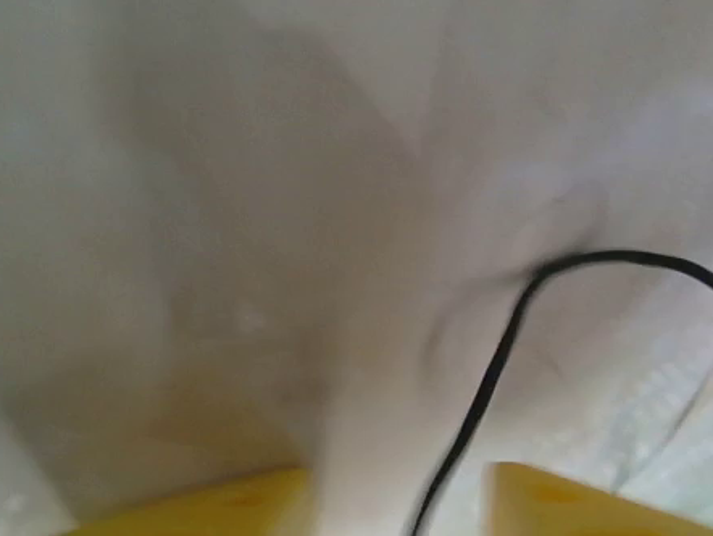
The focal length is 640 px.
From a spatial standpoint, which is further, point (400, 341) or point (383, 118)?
point (400, 341)

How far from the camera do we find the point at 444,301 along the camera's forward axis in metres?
0.08

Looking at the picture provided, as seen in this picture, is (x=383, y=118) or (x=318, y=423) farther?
(x=318, y=423)

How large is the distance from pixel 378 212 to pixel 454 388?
0.04 metres

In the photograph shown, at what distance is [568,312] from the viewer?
9.2 cm

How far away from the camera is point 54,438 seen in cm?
6.7

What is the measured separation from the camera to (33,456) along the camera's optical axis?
68 millimetres

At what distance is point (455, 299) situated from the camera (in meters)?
0.08

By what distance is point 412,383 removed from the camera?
8.7 cm

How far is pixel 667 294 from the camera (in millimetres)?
100

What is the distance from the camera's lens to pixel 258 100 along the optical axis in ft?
0.18

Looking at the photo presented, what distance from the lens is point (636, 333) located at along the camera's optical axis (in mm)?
104

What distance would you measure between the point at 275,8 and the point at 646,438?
12.3cm

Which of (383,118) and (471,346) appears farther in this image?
(471,346)

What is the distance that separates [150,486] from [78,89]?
0.165 ft

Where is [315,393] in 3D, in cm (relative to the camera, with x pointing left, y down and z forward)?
(0.5, 1.6, 8.0)

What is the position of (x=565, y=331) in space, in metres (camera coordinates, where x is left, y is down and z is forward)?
(-0.032, 0.010, 0.095)

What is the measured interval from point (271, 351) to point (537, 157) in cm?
3.7

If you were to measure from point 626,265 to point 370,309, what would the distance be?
0.04m

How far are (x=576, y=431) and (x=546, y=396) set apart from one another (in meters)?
0.02

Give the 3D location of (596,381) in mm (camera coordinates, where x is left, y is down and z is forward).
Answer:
(-42, 20, 109)
